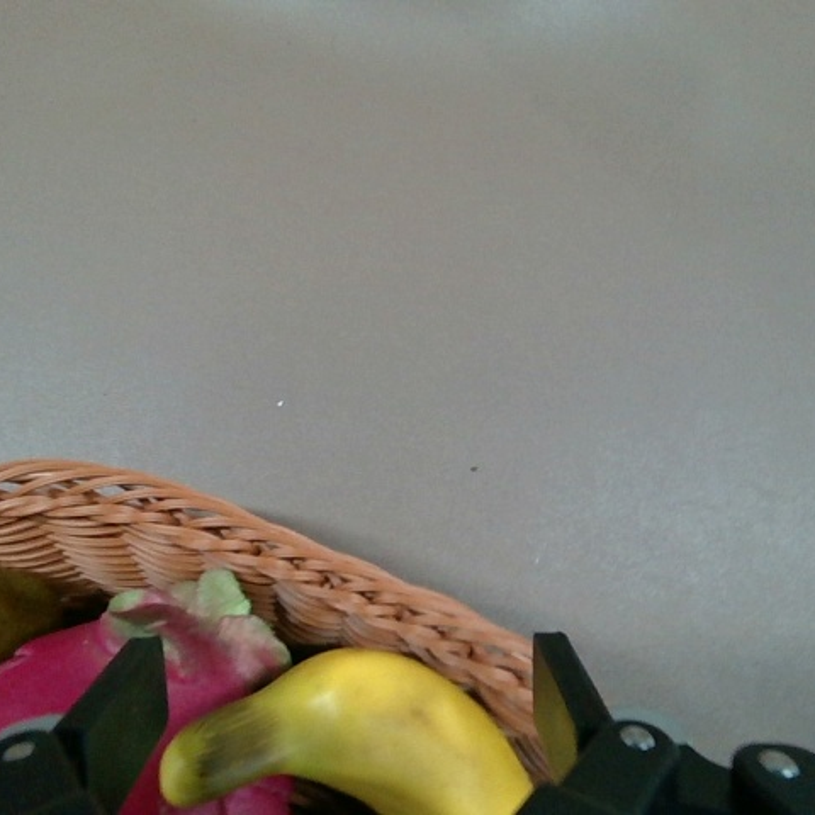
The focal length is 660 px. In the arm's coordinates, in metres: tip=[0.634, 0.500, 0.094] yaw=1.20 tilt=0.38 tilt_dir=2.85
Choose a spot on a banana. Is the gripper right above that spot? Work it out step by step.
Banana: at (355, 732)
Spot straight below the gripper: (355, 643)
Offset right in the picture ≈ 0.001 m
Offset up in the picture ≈ -0.021 m
Picture right, in the arm's axes = (cos(yaw), sin(yaw)) = (cos(1.20), sin(1.20)) = (0.362, 0.932)
Picture up, in the arm's axes = (-sin(yaw), cos(yaw)) = (-0.932, 0.362)
Move = offset right · picture right + offset up · picture up = 0.001 · (0.362, 0.932) + (-0.021) · (-0.932, 0.362) = (0.020, -0.007) m
Goal = tip + move = (0.634, 0.500) + (0.020, -0.007) = (0.654, 0.493) m
Length of the move = √(0.020² + (-0.007)²) = 0.021 m
Lined up (within 0.02 m)? 0.021 ≥ 0.02, so no
